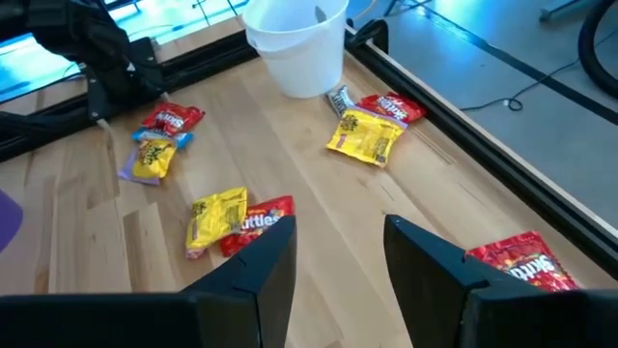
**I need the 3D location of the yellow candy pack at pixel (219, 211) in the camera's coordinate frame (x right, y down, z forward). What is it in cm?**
(-10.9, 4.2, 35.7)

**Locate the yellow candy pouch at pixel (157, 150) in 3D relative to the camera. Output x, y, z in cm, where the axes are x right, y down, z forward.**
(-21.3, -3.3, 42.3)

